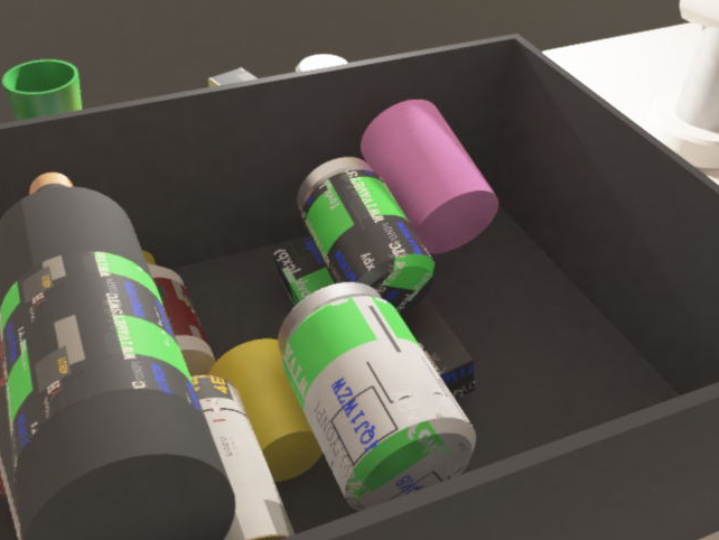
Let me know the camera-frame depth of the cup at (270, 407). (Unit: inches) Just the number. 20.7
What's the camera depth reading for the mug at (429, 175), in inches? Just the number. 24.4
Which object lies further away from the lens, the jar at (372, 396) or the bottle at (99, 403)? jar
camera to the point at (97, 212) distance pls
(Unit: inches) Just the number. 18.6
